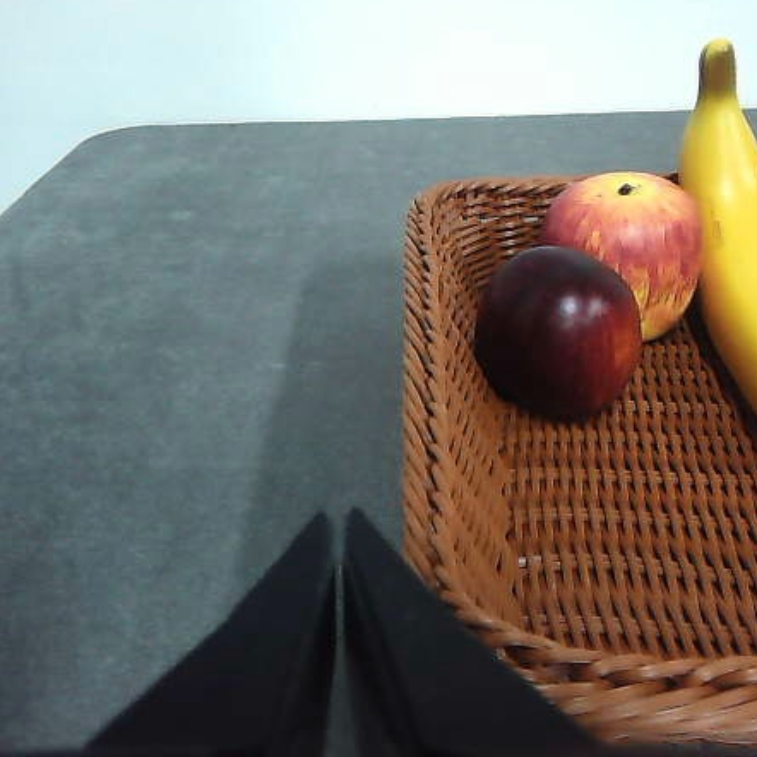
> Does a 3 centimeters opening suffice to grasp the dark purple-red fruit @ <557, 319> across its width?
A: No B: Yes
A
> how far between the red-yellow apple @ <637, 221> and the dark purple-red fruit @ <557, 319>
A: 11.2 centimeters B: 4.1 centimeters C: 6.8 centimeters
C
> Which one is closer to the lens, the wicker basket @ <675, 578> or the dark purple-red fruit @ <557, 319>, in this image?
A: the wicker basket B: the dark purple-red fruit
A
